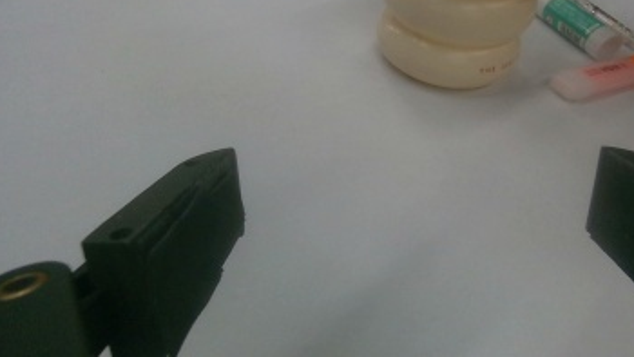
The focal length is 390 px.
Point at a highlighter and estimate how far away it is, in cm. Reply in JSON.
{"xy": [614, 75], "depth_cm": 28.2}
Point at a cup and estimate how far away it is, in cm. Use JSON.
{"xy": [459, 4], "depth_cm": 22.3}
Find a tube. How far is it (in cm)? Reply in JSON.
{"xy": [580, 22], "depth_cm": 32.4}
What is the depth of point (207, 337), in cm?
14.0
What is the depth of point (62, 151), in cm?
19.3
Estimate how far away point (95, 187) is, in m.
0.181
